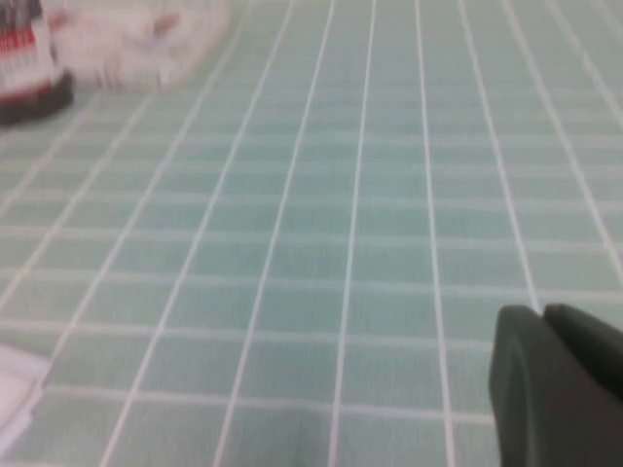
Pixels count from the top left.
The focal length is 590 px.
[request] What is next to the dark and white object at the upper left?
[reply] A pale, whitish item with a hint of red is next to it.
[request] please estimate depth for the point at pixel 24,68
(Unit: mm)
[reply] 479 millimeters.
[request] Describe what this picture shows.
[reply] A blurry close view of a pale green surface with white grid lines, with a dark gripper part at the lower right, a dark and white object and a pale item at the upper left, and a white item at the lower left edge.
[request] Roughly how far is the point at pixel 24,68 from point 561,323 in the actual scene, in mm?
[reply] About 491 millimeters, straight-line.
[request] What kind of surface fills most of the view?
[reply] A pale green surface with white grid lines
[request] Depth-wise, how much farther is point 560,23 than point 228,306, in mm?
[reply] My estimate is 263 millimeters.
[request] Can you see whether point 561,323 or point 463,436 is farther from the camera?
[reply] Farther: point 463,436
